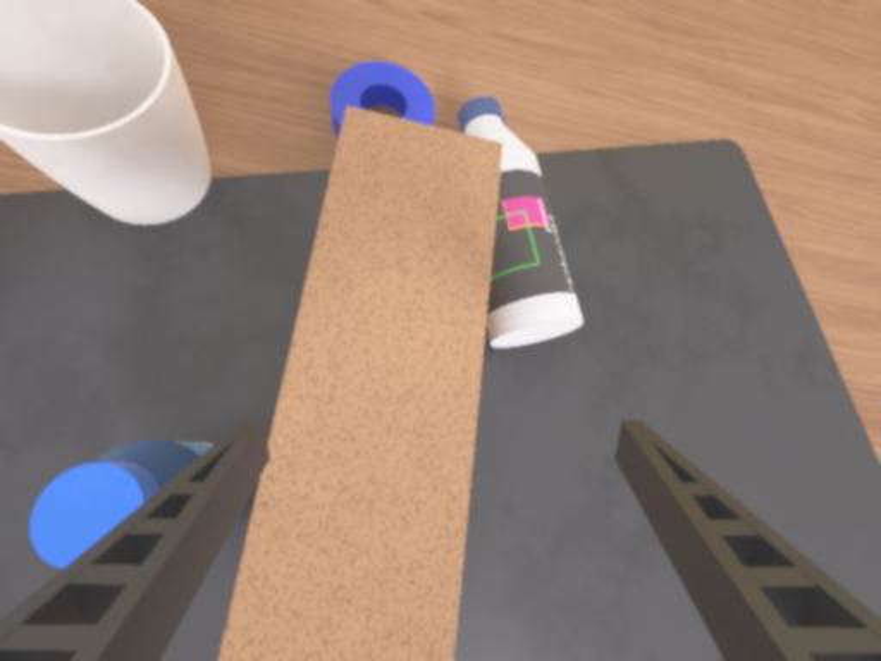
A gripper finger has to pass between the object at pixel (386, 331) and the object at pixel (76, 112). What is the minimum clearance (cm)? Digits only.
8.4
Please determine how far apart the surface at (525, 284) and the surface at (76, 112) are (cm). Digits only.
27.3
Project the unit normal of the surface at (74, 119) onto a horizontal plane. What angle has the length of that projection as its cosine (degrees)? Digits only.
8
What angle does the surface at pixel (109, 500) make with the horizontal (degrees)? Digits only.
0
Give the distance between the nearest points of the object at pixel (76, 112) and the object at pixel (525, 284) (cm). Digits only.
14.8
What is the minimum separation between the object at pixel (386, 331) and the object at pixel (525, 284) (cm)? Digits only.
0.3
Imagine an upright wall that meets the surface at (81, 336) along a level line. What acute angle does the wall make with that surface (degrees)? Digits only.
90
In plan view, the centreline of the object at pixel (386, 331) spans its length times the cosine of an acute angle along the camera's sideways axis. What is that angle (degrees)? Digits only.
83
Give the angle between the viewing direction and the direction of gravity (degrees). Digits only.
19
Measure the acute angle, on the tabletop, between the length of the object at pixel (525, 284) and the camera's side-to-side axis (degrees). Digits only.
79
